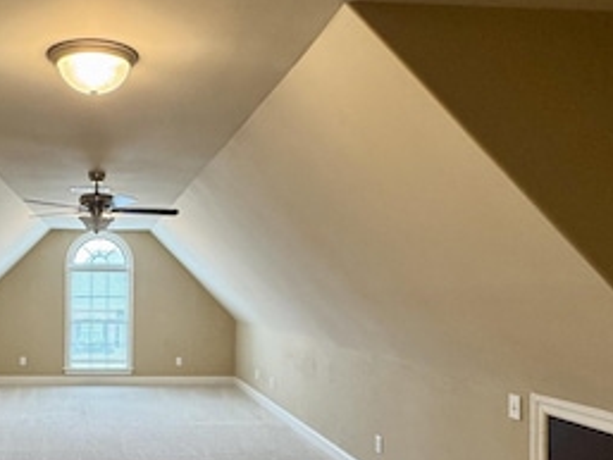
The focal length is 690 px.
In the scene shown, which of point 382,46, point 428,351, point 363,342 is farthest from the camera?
point 363,342

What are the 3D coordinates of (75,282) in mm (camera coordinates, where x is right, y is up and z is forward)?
(-3245, -720, 9219)

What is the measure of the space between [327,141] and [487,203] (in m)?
0.77

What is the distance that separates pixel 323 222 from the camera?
11.9ft

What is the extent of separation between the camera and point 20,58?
2.42 meters

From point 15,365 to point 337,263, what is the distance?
6.60 meters

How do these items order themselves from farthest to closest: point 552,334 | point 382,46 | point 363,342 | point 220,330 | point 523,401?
point 220,330
point 363,342
point 523,401
point 552,334
point 382,46

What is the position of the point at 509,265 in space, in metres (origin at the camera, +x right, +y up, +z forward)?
(0.66, -0.13, 2.59)

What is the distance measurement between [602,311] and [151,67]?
174 cm

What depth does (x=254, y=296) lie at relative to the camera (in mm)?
6993

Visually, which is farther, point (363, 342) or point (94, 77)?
point (363, 342)

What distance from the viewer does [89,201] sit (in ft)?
13.4

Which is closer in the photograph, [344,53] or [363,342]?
[344,53]

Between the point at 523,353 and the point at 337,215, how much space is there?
3.26ft

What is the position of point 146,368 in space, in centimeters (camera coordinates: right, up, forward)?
(-224, -194, 935)

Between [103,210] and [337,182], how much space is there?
1.79m

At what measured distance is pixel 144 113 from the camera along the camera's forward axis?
325 centimetres

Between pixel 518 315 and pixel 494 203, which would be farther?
pixel 518 315

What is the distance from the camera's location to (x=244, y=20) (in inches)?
88.8

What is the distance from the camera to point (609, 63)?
7.71 ft

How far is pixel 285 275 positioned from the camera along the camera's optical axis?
514 cm

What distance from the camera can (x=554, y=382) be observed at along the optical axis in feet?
10.0

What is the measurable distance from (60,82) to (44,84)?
0.09 meters
